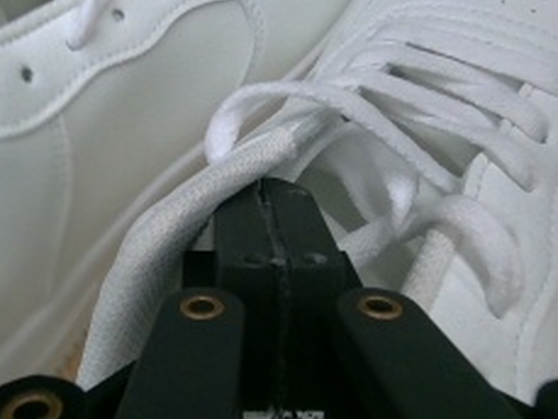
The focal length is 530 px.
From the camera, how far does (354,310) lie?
0.238 ft

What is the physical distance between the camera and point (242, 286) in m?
0.079

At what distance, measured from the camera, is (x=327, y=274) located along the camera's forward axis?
7.9cm

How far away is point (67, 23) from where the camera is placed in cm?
13.8

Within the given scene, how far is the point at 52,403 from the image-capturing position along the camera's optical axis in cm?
5.5

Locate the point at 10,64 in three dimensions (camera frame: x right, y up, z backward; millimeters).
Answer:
(-69, 37, -127)

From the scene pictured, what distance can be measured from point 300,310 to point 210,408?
2.8 cm

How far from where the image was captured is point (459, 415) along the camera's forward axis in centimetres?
5.5

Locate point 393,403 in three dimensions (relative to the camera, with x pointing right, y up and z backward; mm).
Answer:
(12, -20, -57)

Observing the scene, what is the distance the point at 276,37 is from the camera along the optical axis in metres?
0.187

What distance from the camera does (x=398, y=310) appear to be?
0.073 metres

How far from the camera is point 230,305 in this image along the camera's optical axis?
7.1 cm

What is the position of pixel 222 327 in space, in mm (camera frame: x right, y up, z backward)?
(-7, -15, -67)
